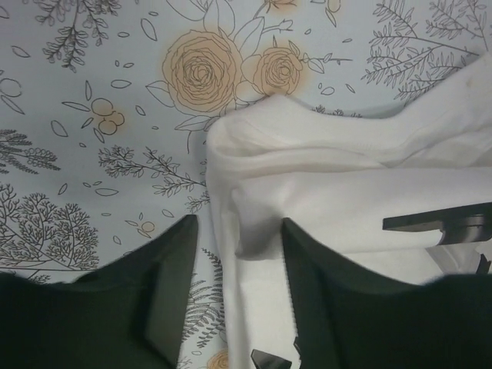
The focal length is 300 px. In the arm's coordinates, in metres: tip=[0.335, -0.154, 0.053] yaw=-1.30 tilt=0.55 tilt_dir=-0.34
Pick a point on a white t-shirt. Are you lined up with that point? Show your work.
White t-shirt: at (337, 174)
Spot straight below the gripper: (233, 218)
Error right in the image ≈ 0.059 m
Error up in the image ≈ 0.017 m
Image right, in the arm's axes = (cos(yaw), sin(yaw)) = (cos(-1.30), sin(-1.30)) = (0.267, -0.964)
Image up, in the arm's axes = (-sin(yaw), cos(yaw)) = (0.964, 0.267)
Move = error right × image right + error up × image up = 0.059 × (0.267, -0.964) + 0.017 × (0.964, 0.267) = (0.032, -0.052) m
Target = tip + move = (0.335, -0.154) + (0.032, -0.052) = (0.367, -0.206) m
Length of the move = √(0.032² + (-0.052)²) = 0.061 m
Lined up (within 0.02 m)? 0.061 ≥ 0.02, so no
